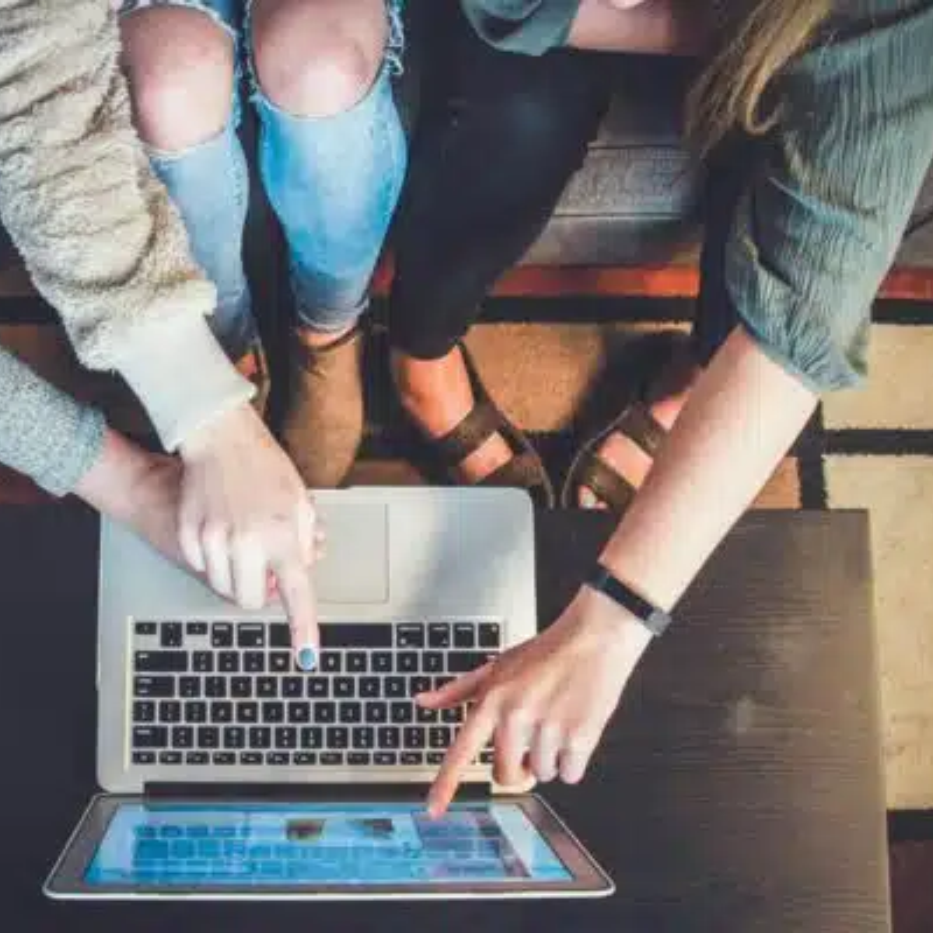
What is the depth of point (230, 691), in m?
0.807
